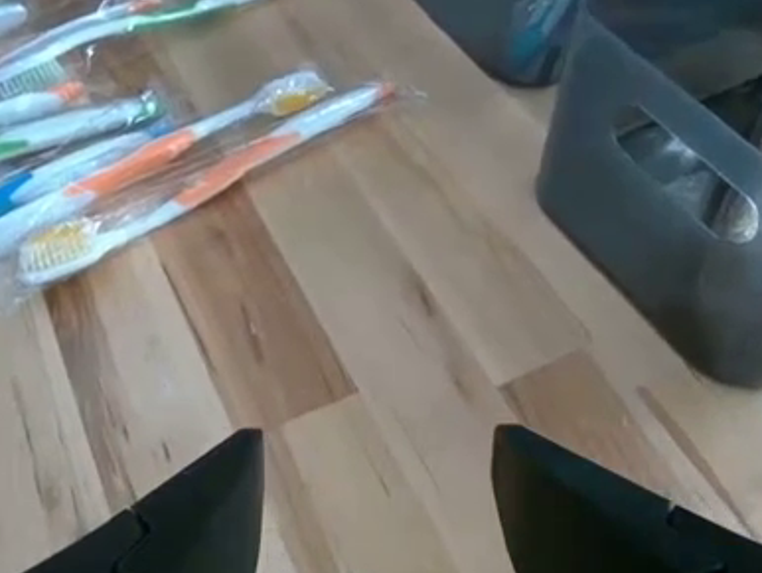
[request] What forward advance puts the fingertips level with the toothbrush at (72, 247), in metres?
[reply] 0.141
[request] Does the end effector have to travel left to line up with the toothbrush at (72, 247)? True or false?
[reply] True.
